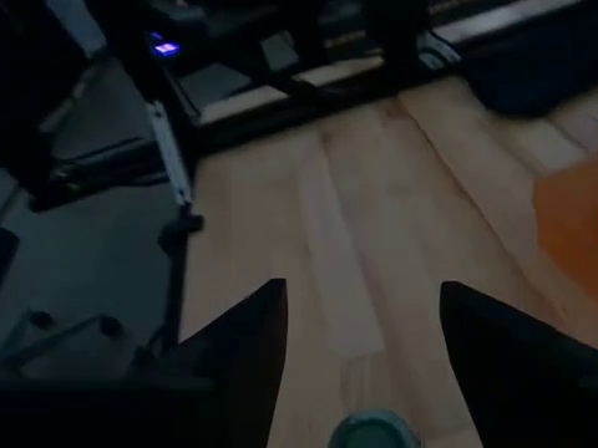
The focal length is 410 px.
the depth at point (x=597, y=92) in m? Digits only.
0.483
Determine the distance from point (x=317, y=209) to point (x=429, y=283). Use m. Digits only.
0.174
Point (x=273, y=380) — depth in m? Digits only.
0.090
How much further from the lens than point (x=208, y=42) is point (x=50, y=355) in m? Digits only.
1.129
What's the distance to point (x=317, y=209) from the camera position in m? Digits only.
0.494
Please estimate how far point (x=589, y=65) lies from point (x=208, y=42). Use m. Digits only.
0.502
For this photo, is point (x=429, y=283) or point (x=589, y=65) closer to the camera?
point (x=429, y=283)
